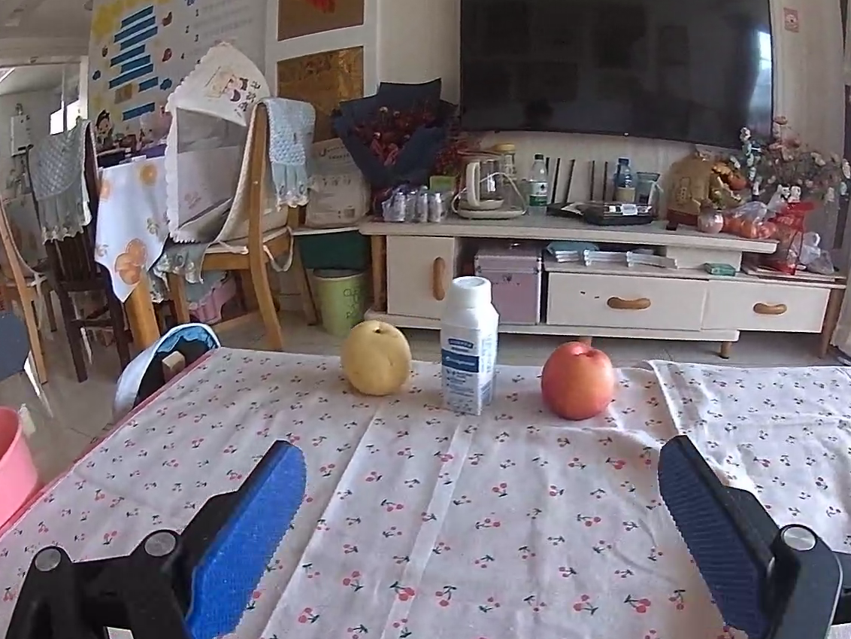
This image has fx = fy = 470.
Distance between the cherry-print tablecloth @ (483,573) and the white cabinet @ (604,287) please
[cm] 129.8
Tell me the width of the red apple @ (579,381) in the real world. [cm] 7.6
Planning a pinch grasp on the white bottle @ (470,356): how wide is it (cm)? 5.7
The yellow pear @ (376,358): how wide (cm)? 7.8
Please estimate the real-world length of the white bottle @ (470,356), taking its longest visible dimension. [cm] 14.2
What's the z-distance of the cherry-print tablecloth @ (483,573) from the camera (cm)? 28.3
